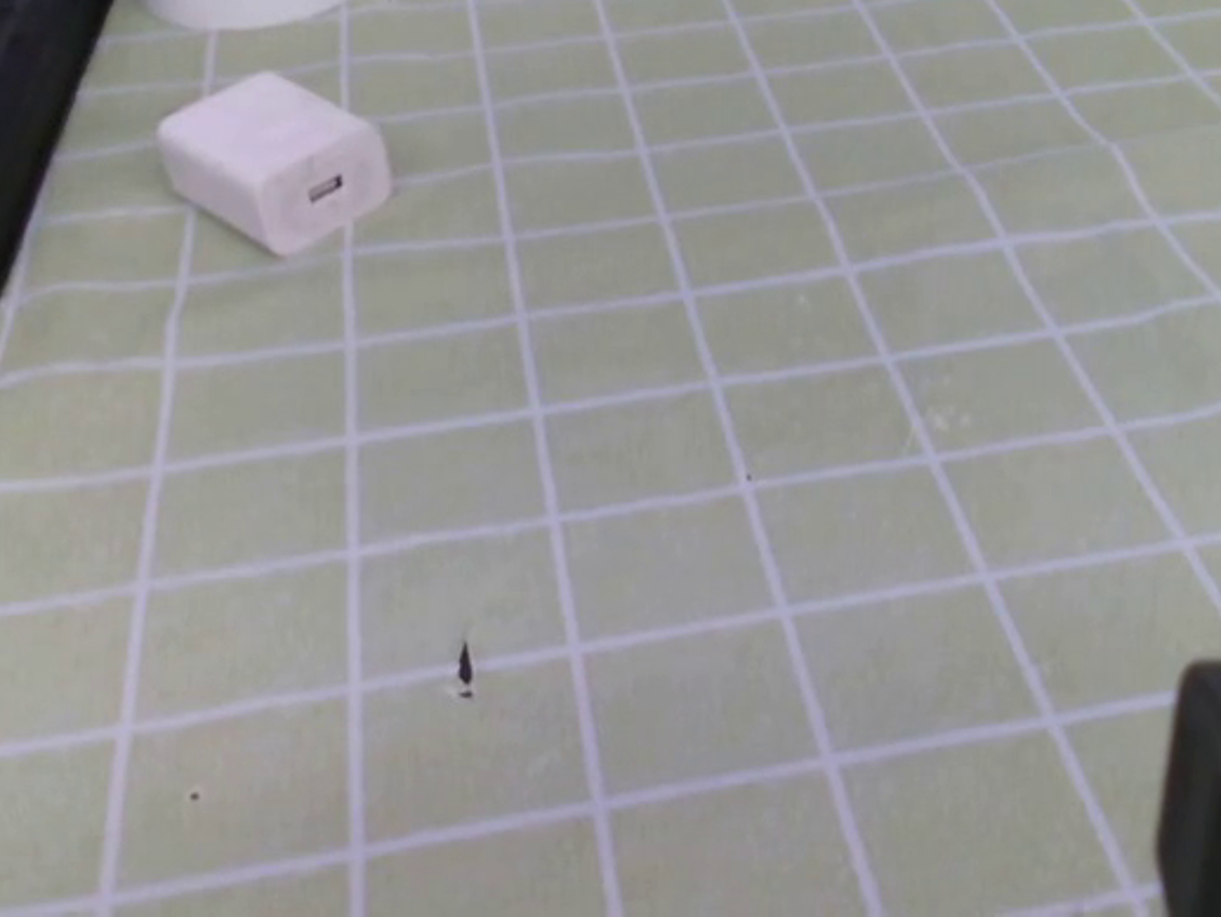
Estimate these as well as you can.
Q1. Can I get the width of the white cube?
A1. 5.7 cm

Q2. Camera distance of the white cube?
A2. 43.0 cm

